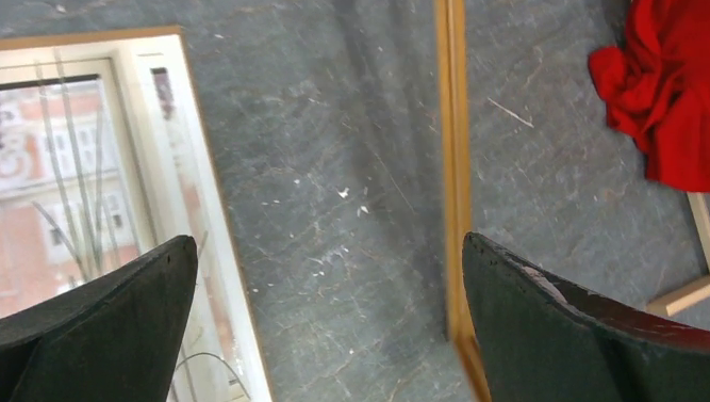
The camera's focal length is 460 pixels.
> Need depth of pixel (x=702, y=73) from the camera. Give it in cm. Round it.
60 centimetres.
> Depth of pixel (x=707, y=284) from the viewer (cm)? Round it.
61 centimetres.
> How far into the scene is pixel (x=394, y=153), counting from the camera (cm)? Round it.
46 centimetres.
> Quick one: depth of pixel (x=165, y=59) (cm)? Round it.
37 centimetres.
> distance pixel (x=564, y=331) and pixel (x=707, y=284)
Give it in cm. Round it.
67 centimetres.
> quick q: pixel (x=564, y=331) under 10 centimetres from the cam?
Yes.
